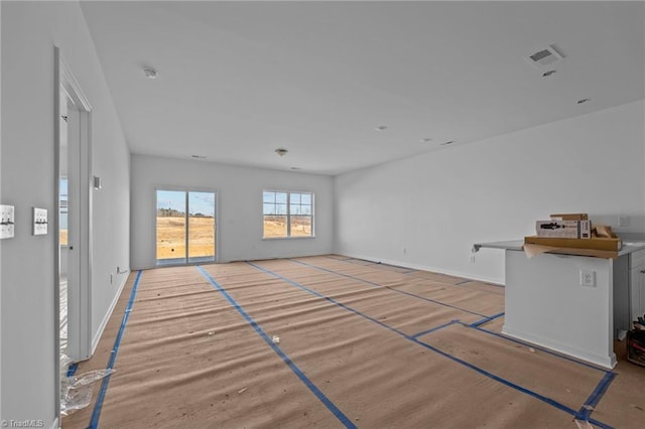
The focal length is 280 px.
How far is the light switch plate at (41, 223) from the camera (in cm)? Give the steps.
Edge pixels: (40, 207), (41, 235)
Physical size ≈ 13.3 cm
Size in pixels = √((41 - 40)² + (235 - 207)²) = 28 px
Distance = focal length · physical size / size in pixels = 280 · 13.3 / 28 = 133.0 cm
